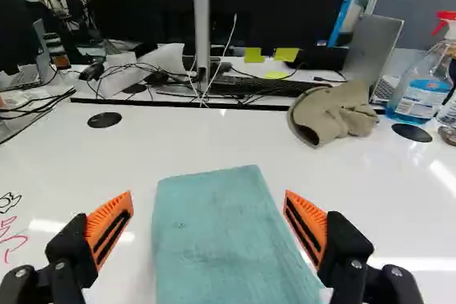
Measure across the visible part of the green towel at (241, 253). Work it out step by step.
Physical size ≈ 18.3 cm
Opposite edges: (155, 258), (298, 251)
Apparent size = √((298 − 155)² + (258 − 251)²) = 143 px
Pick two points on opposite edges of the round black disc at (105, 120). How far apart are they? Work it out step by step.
Physical size ≈ 9.0 cm
Opposite edges: (89, 120), (121, 120)
Apparent size = 121 − 89 = 32 px
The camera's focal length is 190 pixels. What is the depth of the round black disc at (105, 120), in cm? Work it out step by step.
Depth = focal length × physical size / apparent size = 190 × 9.0 / 32 = 53.4 cm
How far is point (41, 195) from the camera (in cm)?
33.6
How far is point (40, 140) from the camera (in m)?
0.463
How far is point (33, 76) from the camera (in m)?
0.847
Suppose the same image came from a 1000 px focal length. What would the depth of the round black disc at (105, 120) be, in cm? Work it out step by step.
Depth = focal length × physical size / apparent size = 1000 × 9.0 / 32 = 281.2 cm
